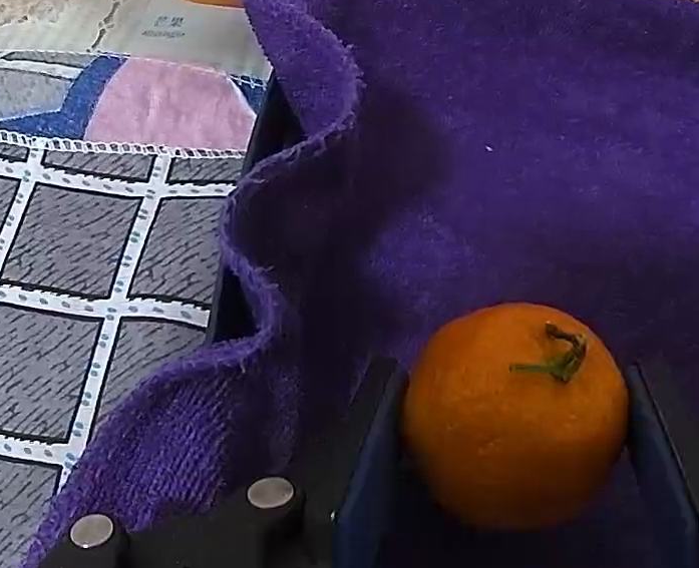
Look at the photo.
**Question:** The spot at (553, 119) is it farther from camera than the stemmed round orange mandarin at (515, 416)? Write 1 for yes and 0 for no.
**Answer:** 1

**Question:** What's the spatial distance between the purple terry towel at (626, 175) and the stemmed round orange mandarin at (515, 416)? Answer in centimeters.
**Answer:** 11.2 cm

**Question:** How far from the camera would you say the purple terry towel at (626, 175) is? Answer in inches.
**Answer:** 6.9 in

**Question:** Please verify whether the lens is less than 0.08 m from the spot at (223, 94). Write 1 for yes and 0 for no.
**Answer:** 0

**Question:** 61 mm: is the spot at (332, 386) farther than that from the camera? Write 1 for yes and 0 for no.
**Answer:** 1

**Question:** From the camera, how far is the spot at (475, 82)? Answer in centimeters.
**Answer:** 18.6 cm

